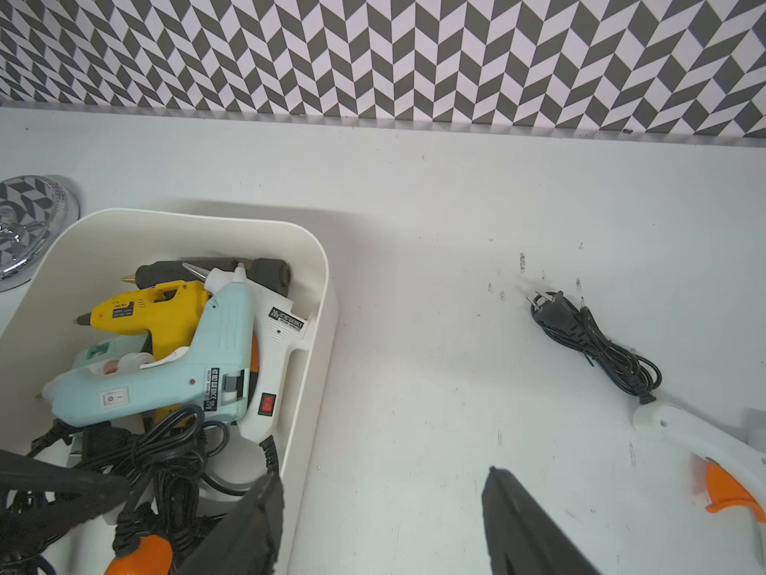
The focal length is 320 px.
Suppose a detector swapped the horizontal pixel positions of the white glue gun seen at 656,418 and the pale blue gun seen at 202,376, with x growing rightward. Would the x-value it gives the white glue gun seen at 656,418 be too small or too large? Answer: too small
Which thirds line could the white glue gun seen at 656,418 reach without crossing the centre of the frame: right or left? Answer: right
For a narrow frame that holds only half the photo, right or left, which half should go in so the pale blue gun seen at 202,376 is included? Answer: left
